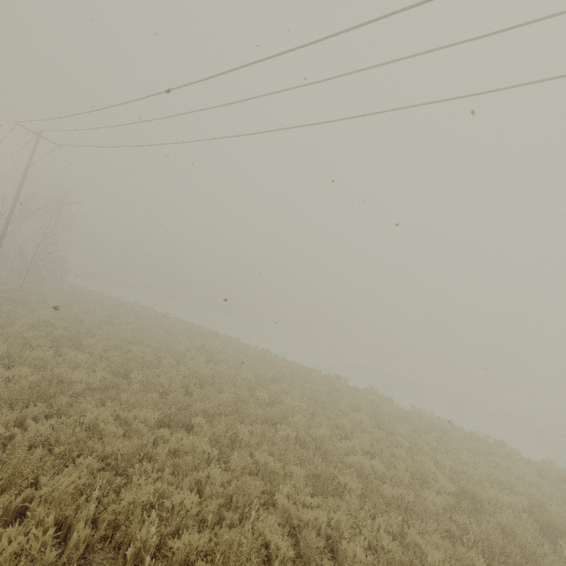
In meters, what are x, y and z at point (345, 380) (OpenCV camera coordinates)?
(4.08, 6.39, 18.52)

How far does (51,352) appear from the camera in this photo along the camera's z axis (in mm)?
9891

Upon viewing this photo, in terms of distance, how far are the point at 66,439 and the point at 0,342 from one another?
6498 millimetres

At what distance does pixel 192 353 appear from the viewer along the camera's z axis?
49.8ft

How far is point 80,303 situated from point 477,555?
84.2 ft

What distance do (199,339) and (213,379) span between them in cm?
784

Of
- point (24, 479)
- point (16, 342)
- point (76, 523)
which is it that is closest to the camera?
point (76, 523)

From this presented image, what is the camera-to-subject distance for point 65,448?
16.7ft

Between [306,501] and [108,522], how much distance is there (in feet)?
11.4

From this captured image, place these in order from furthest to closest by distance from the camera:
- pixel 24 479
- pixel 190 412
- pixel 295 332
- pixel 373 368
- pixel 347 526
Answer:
1. pixel 295 332
2. pixel 373 368
3. pixel 190 412
4. pixel 347 526
5. pixel 24 479

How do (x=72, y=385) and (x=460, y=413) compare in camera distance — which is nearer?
(x=72, y=385)

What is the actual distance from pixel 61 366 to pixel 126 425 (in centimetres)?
423

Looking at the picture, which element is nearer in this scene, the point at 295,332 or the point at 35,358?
the point at 35,358

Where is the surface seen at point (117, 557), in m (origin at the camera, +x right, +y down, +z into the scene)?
(-2.23, 3.70, 3.81)

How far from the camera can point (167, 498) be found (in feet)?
15.8

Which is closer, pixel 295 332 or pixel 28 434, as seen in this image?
pixel 28 434

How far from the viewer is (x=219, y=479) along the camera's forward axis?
5484mm

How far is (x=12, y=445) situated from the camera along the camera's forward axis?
4.99m

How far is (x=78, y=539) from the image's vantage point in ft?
11.8
